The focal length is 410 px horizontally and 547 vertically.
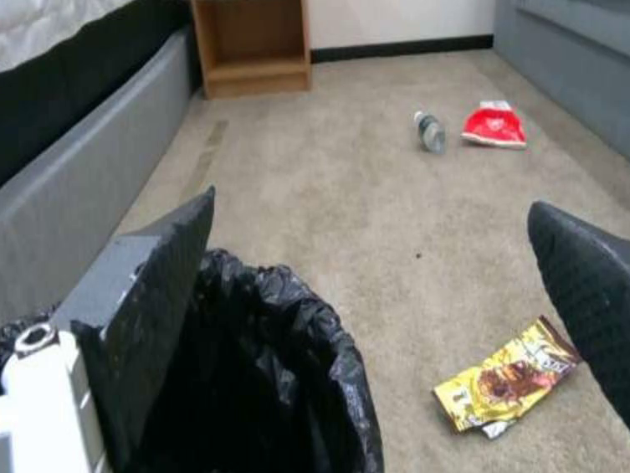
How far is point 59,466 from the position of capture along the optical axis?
0.065 m

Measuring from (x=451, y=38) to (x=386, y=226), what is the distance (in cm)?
123.9

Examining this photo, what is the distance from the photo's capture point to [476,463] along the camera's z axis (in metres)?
0.480

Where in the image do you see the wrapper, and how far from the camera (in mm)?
(507, 385), 538 mm

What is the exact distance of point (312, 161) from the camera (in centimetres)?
110.6

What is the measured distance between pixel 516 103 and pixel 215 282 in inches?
49.86

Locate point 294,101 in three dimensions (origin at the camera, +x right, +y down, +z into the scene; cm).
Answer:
(-7.0, -36.5, 147.3)

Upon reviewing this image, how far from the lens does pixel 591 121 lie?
1093 mm

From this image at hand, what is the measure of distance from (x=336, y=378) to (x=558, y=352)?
0.468 metres

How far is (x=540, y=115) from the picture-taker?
1205mm

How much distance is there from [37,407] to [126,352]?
2.1cm

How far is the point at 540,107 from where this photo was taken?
124.9cm

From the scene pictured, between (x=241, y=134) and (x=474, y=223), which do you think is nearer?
(x=474, y=223)

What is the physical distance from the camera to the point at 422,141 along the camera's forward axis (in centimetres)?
109.5

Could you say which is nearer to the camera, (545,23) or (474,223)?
(474,223)

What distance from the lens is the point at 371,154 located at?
111.0 cm

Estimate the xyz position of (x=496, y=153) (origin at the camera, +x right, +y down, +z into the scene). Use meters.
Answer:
(0.480, -0.164, 1.045)

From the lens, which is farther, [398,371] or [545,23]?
[545,23]

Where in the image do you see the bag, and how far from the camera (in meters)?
(289, 365), 0.301 meters
